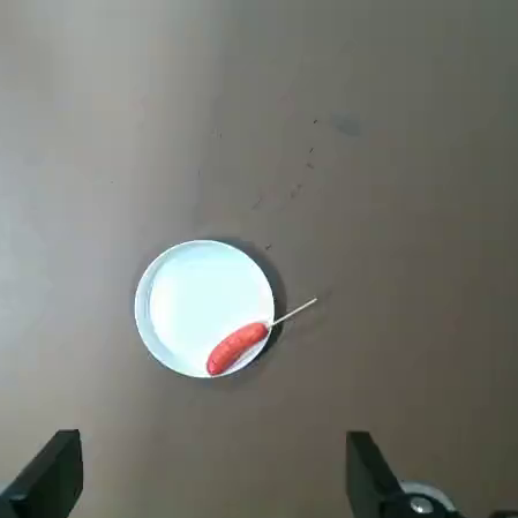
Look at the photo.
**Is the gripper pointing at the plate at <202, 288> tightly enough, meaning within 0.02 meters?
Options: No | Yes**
No

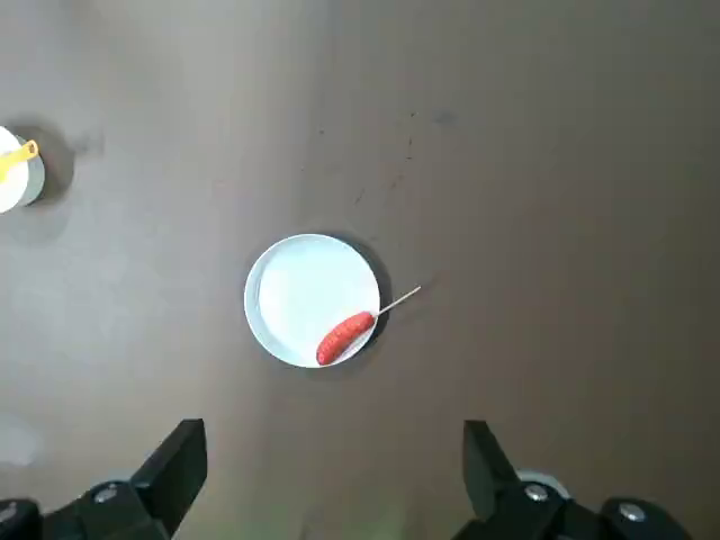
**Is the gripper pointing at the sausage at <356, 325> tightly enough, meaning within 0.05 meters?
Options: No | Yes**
No

